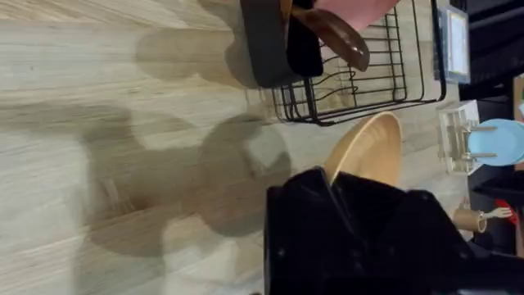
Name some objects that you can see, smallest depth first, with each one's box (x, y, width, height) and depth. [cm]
1. brown wooden spoon: [291, 6, 79, 65]; 26.2 cm
2. black utensil holder: [241, 0, 82, 88]; 37.5 cm
3. black wire dish rack: [272, 0, 175, 126]; 59.2 cm
4. light blue plate: [468, 119, 56, 47]; 71.4 cm
5. beige wooden fork: [481, 207, 32, 12]; 79.9 cm
6. brown cup: [453, 209, 34, 24]; 82.3 cm

